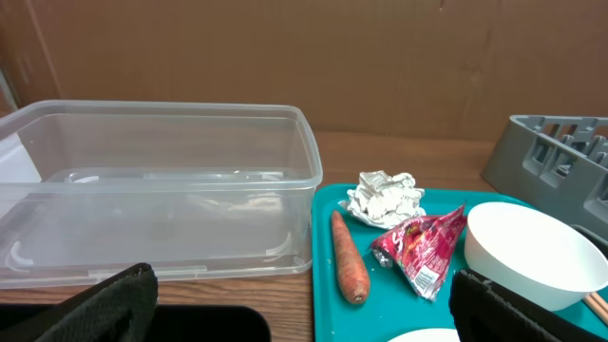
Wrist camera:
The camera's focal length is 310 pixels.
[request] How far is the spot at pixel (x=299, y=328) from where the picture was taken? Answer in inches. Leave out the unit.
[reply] 10.1
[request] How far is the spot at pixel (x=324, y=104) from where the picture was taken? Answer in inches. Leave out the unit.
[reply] 23.7
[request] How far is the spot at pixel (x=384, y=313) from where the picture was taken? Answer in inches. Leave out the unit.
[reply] 10.7
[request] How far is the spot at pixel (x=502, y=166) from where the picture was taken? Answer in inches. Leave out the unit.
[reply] 18.5
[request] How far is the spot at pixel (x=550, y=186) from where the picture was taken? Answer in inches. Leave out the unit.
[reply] 15.4
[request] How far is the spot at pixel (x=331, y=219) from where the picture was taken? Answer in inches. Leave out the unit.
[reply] 14.1
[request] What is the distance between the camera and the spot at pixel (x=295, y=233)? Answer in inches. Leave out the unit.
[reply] 13.5
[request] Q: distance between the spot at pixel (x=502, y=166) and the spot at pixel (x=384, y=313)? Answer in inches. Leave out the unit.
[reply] 13.1
